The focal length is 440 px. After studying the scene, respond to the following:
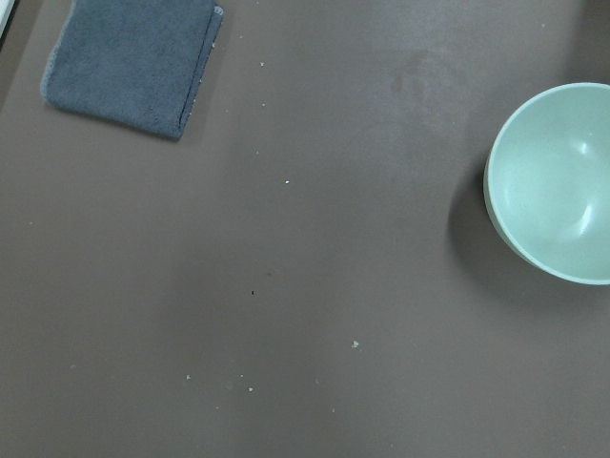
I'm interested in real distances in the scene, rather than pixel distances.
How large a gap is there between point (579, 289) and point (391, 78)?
0.721 feet

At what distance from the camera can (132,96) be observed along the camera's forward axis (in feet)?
1.180

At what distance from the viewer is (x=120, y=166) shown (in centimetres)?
36.6

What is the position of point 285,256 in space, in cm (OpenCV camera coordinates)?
(-1.6, 2.3, 35.0)

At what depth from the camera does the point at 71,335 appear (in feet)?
1.162

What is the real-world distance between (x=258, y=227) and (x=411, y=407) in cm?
18.1

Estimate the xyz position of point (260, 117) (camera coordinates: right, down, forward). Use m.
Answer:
(-0.037, -0.090, 0.363)

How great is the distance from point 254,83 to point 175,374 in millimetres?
243

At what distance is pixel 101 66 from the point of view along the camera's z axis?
1.195 feet

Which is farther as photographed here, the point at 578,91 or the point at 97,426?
the point at 97,426

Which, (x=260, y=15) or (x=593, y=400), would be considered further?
(x=260, y=15)

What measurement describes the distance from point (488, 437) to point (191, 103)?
0.349 m

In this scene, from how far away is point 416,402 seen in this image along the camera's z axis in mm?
333

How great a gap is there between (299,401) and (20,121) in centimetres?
32.9

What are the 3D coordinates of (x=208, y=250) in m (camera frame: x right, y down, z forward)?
(-0.079, 0.018, 0.354)

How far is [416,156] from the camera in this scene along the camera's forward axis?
352mm

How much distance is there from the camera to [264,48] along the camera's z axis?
0.368 m

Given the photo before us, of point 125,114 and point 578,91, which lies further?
point 125,114

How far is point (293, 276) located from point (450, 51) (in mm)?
223

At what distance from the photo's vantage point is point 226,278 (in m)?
0.351

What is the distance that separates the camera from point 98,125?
1.215ft
